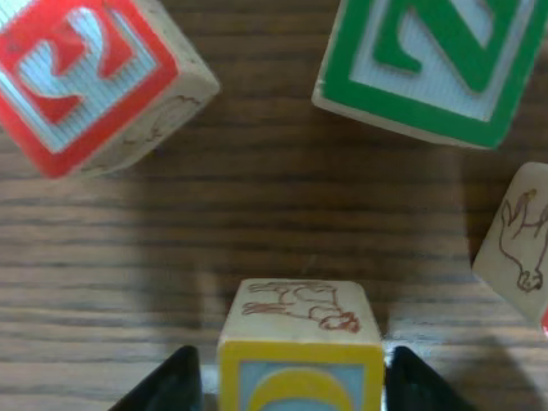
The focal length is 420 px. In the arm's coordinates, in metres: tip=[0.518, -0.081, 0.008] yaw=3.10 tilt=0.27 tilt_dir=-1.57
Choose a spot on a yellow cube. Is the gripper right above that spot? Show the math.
Yellow cube: pixel (300, 344)
Spot straight below the gripper: (286, 372)
Offset right in the picture ≈ 0.003 m
Offset up in the picture ≈ 0.017 m
Picture right, in the arm's axes = (cos(yaw), sin(yaw)) = (cos(3.10), sin(3.10)) = (-0.999, 0.042)
Picture up, in the arm's axes = (-sin(yaw), cos(yaw)) = (-0.042, -0.999)
Move = offset right * picture right + offset up * picture up = 0.003 * (-0.999, 0.042) + 0.017 * (-0.042, -0.999) = (-0.004, -0.017) m
Goal = tip + move = (0.518, -0.081) + (-0.004, -0.017) = (0.514, -0.098) m
Distance to move = sqrt((-0.004)^2 + (-0.017)^2) = 0.017 m
Lined up (within 0.02 m)? 0.017 < 0.02, so yes
